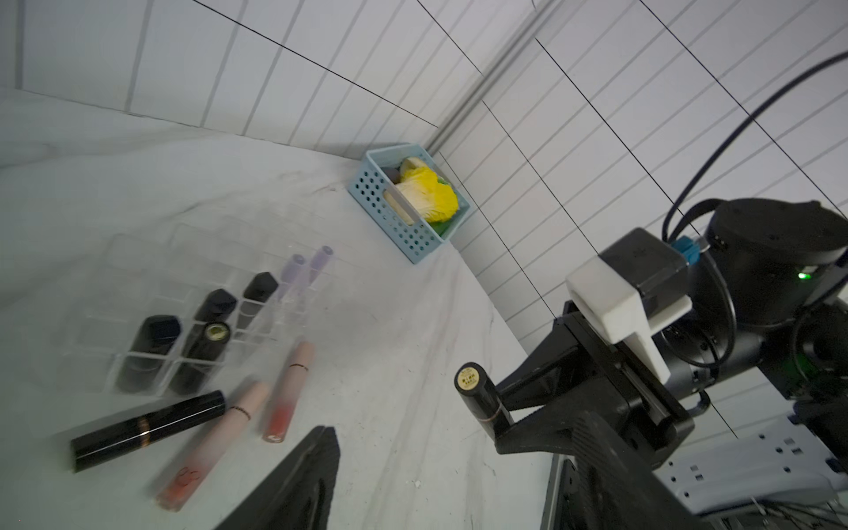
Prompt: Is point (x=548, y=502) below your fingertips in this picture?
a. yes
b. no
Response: a

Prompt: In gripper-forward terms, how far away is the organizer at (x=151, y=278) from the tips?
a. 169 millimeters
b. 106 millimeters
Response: a

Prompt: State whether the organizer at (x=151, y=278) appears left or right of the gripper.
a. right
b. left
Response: b

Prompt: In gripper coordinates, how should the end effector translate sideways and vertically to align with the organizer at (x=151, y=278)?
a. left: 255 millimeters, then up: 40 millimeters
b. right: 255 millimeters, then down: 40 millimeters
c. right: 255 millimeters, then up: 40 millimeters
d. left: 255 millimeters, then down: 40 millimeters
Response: d

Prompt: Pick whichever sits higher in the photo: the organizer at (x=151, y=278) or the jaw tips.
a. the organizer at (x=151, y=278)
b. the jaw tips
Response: a

